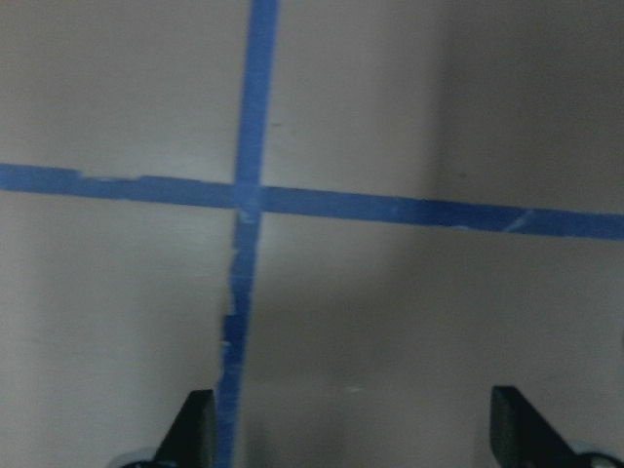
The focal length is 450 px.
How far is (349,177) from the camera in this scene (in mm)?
170

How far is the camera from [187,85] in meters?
0.16

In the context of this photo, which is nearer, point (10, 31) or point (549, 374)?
point (10, 31)

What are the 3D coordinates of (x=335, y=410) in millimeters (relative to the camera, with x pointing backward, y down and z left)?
(-185, 72, -9)

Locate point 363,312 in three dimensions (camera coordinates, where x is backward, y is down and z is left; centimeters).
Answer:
(-17.9, 3.0, -1.9)

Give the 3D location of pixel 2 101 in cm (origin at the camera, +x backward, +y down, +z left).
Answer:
(-16.5, -4.9, 11.4)

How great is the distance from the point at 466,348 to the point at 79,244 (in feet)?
0.52

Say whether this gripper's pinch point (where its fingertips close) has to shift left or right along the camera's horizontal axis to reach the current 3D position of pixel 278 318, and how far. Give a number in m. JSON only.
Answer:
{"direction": "left", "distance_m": 0.027}

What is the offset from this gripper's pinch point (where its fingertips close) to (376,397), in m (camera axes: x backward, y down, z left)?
(-0.024, 0.008, -0.013)

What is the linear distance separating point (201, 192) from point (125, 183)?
1.13 inches

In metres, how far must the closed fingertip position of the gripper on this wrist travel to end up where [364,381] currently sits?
0.02

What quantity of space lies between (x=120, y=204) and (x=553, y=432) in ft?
0.52

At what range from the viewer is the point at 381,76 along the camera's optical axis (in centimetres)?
16.4

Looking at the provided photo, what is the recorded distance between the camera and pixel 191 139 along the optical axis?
6.58 inches

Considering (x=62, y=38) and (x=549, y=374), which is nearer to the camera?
(x=62, y=38)

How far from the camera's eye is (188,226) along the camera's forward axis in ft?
0.57

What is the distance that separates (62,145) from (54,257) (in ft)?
0.14

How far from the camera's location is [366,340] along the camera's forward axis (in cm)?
18.0

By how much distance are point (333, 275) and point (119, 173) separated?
0.294ft

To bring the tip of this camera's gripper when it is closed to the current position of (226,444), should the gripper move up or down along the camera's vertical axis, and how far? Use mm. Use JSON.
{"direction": "down", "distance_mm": 29}

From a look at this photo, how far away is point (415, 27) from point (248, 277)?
0.11 m

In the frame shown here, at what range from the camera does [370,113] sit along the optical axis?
0.544 feet

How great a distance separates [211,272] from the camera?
176mm

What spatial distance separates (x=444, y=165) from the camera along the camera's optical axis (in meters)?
0.17
